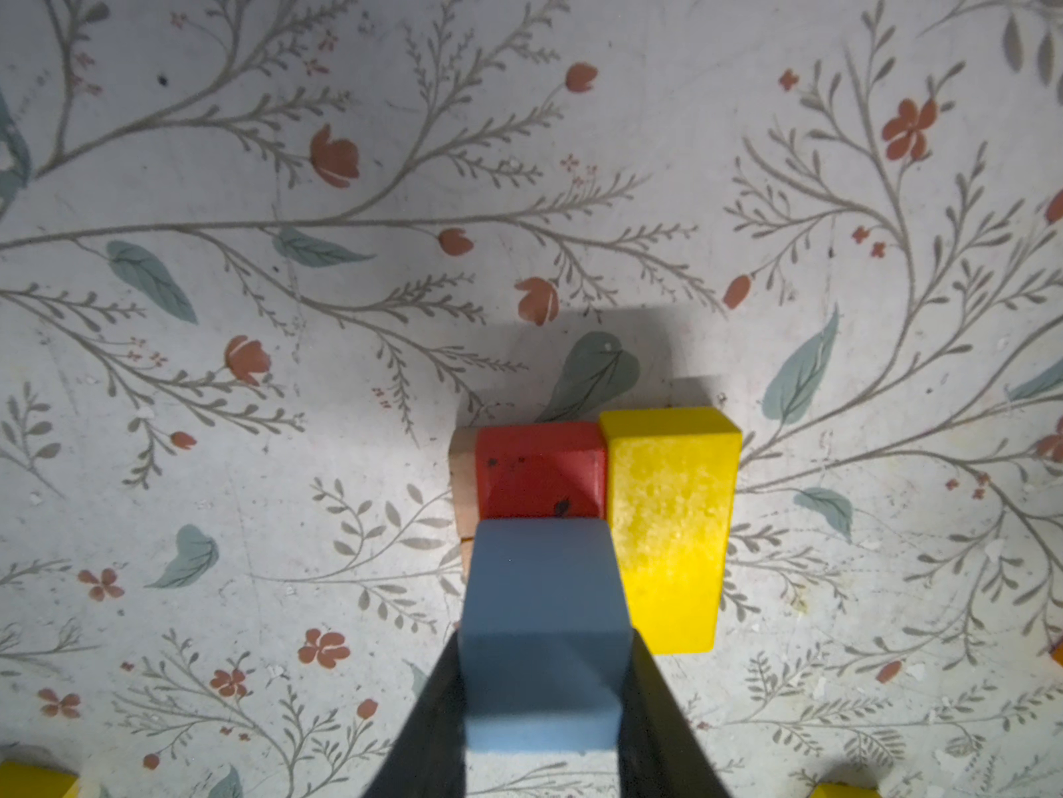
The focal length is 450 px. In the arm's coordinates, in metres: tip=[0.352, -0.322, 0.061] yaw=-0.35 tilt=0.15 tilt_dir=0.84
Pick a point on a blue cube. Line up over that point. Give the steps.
Blue cube: pixel (542, 595)
Where the gripper would land: (538, 658)
Gap right in the image ~ 0.000 m
Gap up in the image ~ 0.019 m
Image right, in the arm's axes = (cos(yaw), sin(yaw)) = (cos(-0.35), sin(-0.35)) = (0.939, -0.343)
Image up, in the arm's axes = (-sin(yaw), cos(yaw)) = (0.343, 0.939)
Move = gap right * image right + gap up * image up = 0.000 * (0.939, -0.343) + 0.019 * (0.343, 0.939) = (0.007, 0.018) m
New position = tip + move = (0.352, -0.322) + (0.007, 0.018) = (0.359, -0.304) m
Distance to move = sqrt(0.007**2 + 0.018**2) = 0.019 m
Already lined up (within 0.02 m)? 0.019 < 0.02, so yes
